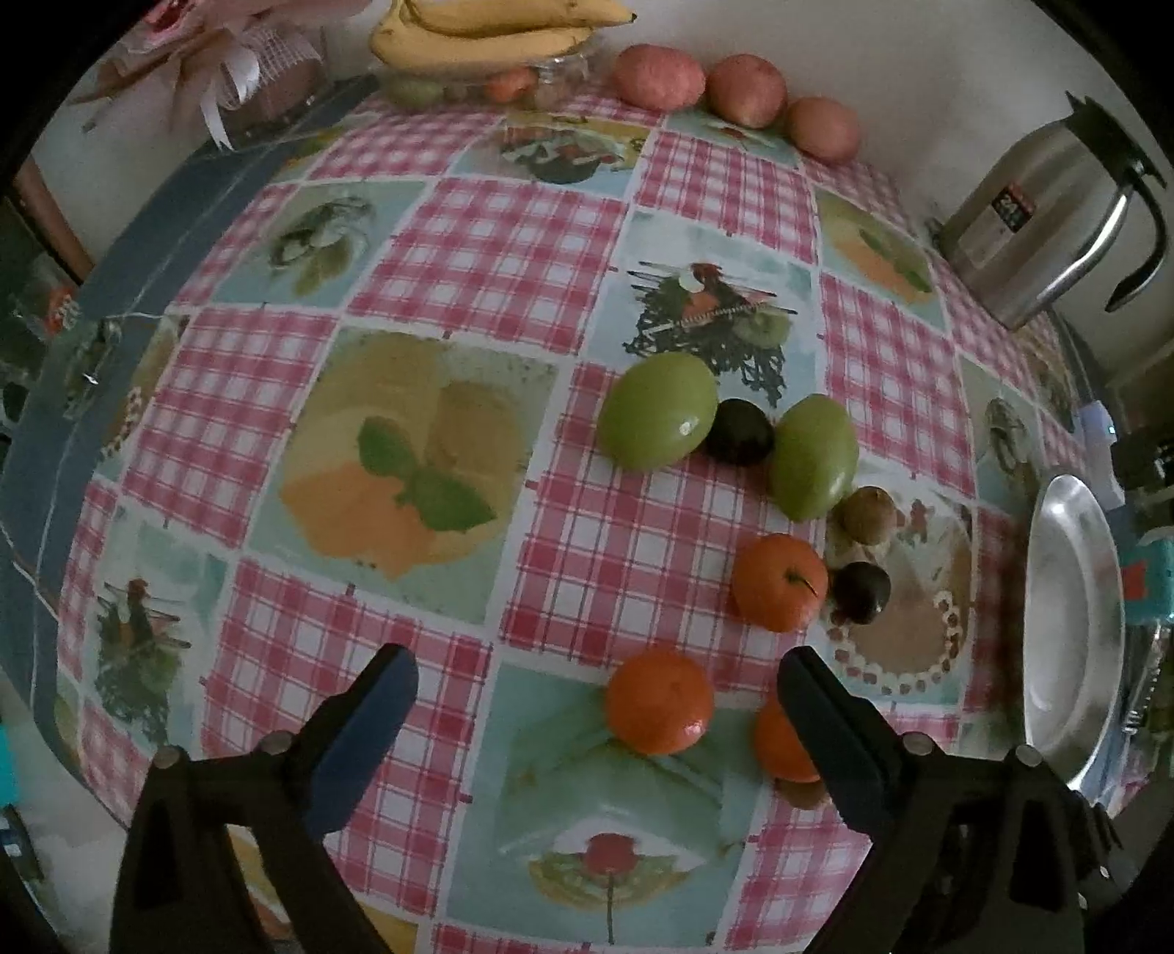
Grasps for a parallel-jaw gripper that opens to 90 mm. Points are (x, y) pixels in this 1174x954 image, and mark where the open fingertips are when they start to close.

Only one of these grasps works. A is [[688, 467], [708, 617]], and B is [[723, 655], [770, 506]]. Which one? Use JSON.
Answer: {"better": "B", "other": "misses"}

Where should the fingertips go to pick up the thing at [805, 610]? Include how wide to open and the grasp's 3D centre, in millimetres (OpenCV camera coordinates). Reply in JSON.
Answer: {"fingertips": [[753, 514], [779, 658]], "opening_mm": 60, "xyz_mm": [69, 28, 170]}

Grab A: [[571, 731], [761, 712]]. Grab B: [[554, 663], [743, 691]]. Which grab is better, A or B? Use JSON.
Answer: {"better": "B", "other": "blocked"}

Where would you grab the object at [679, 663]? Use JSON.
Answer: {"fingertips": [[604, 760], [696, 633]]}

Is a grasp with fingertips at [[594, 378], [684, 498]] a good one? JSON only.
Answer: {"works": true}

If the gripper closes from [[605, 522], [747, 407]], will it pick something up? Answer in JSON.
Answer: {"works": false, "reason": "slips"}

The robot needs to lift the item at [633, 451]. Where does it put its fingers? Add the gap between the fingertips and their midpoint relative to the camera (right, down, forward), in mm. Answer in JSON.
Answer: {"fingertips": [[604, 377], [704, 480]], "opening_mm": 60, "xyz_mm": [24, -36, 179]}

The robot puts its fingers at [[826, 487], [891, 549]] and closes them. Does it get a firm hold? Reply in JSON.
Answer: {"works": true}

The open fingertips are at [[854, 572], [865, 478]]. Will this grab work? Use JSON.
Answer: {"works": false, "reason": "blocked"}

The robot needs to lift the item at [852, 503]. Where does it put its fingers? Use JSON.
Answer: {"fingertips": [[798, 491], [912, 545]]}

